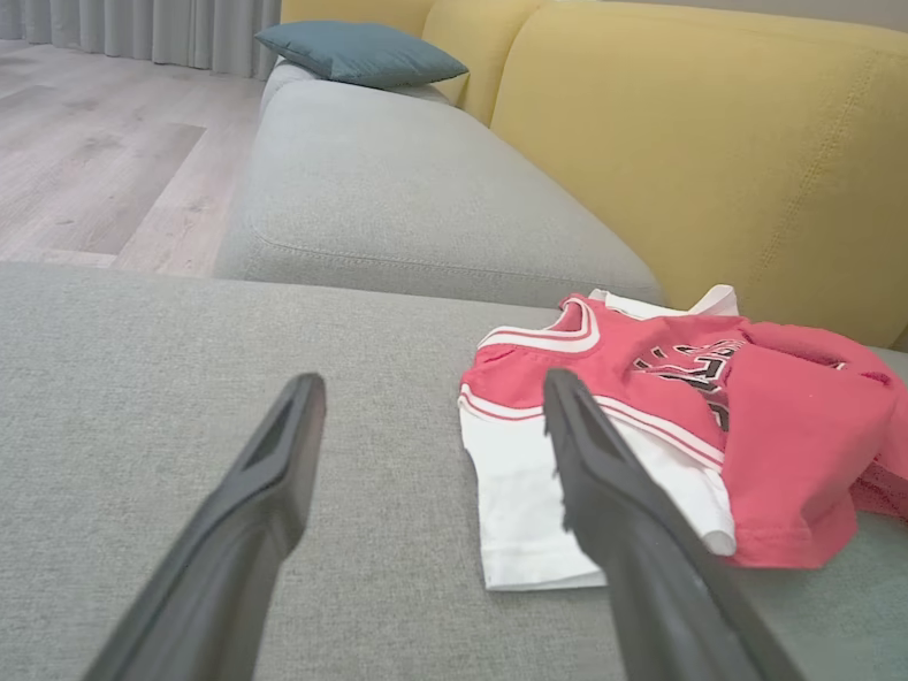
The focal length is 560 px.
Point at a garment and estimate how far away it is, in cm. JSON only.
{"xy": [760, 411], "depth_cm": 28.0}
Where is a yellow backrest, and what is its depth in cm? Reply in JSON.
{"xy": [776, 144], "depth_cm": 64.1}
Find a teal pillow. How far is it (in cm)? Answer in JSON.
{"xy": [371, 54], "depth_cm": 156.2}
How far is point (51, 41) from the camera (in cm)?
304.9
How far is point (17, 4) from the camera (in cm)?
293.3
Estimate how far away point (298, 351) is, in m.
0.35
